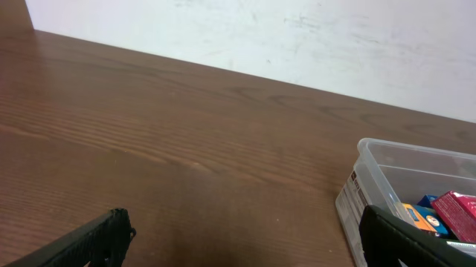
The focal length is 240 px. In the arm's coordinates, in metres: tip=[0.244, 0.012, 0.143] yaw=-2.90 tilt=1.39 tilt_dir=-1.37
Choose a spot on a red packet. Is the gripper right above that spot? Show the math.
Red packet: at (455, 205)
Spot straight below the gripper: below the image
Offset right in the image ≈ 0.259 m
Offset up in the image ≈ 0.108 m
Image right, in the arm's axes = (cos(yaw), sin(yaw)) = (cos(-2.90), sin(-2.90)) = (-0.971, -0.239)
Image up, in the arm's axes = (-sin(yaw), cos(yaw)) = (0.239, -0.971)
Move = offset right · image right + offset up · image up = 0.259 · (-0.971, -0.239) + 0.108 · (0.239, -0.971) = (-0.226, -0.167) m
Target = tip + move = (0.244, 0.012) + (-0.226, -0.167) = (0.018, -0.155) m
Length of the move = √((-0.226)² + (-0.167)²) = 0.281 m
Lined up (within 0.02 m)? 0.281 ≥ 0.02, so no
